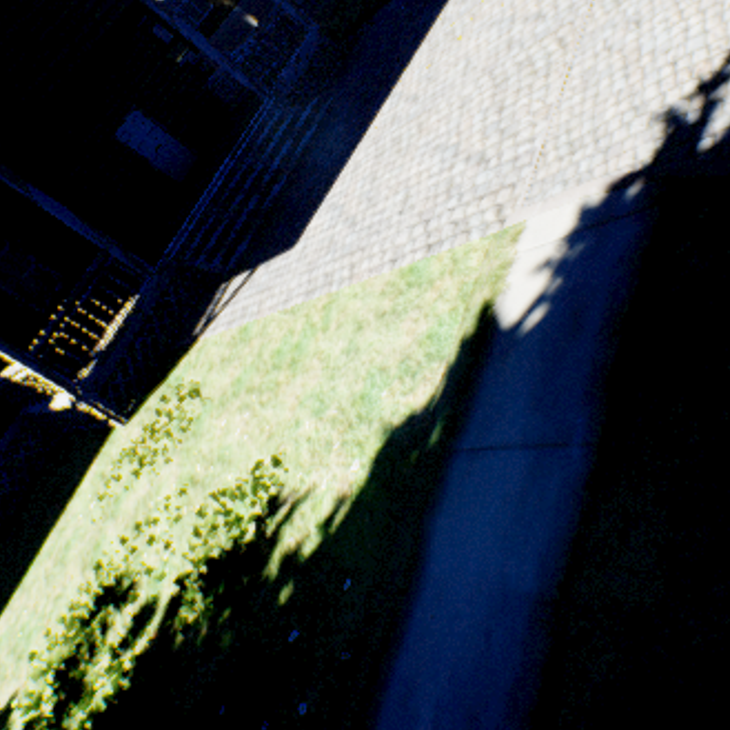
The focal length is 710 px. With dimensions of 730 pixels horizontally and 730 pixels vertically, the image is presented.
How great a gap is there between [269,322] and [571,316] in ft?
18.9

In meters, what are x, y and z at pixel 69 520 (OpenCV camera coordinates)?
(-4.84, 2.45, 12.15)

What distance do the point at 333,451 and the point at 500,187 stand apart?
294cm

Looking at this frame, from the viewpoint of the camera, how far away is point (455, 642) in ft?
13.9

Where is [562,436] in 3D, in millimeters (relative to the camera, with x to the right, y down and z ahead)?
(1146, 382, 4345)

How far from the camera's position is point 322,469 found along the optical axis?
259 inches

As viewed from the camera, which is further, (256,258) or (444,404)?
(256,258)

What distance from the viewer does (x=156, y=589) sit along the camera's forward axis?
26.2ft

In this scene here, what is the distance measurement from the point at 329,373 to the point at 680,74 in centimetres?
429

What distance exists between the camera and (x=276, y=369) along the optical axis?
344 inches

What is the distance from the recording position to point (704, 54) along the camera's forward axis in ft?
17.0

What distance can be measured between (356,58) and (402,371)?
11482 mm

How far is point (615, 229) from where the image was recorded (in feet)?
16.1

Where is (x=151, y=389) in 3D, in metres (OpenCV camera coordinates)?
(-3.80, 0.37, 12.82)

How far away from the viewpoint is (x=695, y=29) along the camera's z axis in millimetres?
5441

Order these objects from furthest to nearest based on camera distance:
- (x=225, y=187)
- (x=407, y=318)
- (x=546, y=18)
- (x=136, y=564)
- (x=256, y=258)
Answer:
(x=225, y=187)
(x=256, y=258)
(x=136, y=564)
(x=546, y=18)
(x=407, y=318)

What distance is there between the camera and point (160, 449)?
10.5 m

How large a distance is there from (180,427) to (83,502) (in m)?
3.09

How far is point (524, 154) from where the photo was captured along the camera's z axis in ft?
22.0

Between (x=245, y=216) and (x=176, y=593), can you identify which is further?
(x=245, y=216)

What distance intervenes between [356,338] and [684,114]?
3.78 meters

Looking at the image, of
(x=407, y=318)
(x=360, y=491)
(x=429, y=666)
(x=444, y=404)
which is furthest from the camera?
(x=407, y=318)

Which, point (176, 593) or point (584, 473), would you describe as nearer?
point (584, 473)
